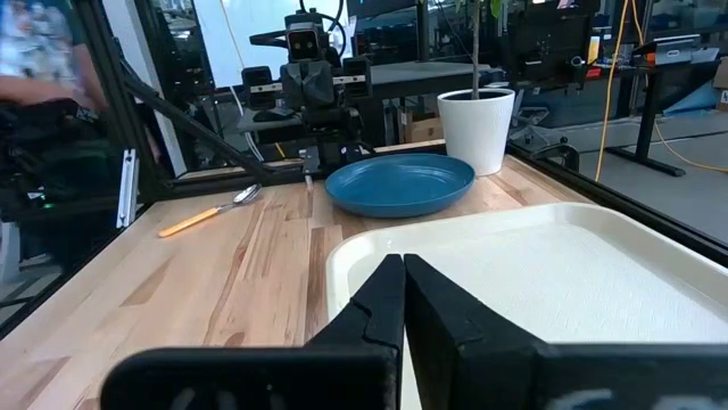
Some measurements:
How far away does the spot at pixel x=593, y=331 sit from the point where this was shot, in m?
0.30 m
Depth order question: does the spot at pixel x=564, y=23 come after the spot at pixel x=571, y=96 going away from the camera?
no
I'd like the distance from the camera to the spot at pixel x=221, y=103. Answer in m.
3.09 m
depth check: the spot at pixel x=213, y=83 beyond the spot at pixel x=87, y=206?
yes
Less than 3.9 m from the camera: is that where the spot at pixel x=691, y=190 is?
yes
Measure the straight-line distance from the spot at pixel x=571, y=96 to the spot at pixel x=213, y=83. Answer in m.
3.25 m
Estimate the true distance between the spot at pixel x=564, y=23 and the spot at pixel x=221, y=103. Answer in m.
2.58 m
